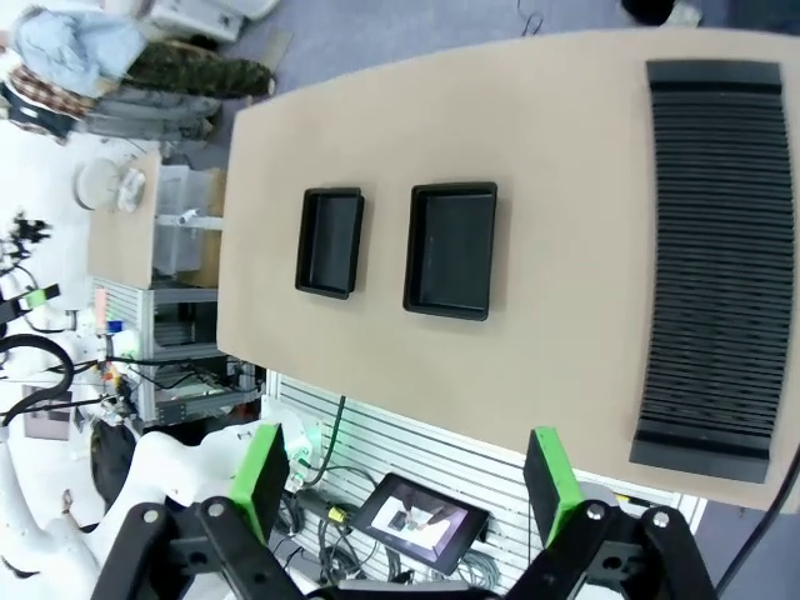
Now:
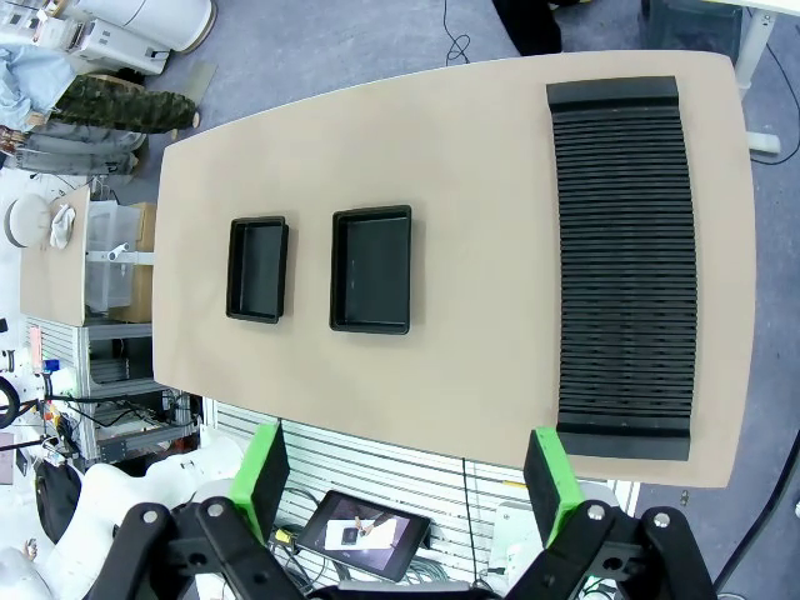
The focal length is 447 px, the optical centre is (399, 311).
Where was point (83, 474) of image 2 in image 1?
[139, 435]
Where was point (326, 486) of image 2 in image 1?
[386, 468]
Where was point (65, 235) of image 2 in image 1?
[134, 199]
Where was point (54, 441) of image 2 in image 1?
[112, 401]
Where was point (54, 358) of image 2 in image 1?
[118, 319]
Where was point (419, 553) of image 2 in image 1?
[474, 546]
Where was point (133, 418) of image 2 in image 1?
[195, 381]
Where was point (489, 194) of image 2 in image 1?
[581, 176]
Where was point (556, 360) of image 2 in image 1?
[642, 362]
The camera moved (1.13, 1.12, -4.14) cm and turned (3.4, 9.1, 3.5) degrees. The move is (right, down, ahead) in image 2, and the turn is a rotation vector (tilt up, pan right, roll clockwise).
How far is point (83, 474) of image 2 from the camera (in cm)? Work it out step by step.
Same point in image 1: (139, 435)
Lens distortion: too large to triangulate
Estimated depth: about 161.4 cm
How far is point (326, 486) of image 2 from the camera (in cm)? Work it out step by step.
Same point in image 1: (386, 468)
Lens distortion: too large to triangulate
Estimated depth: about 93.5 cm
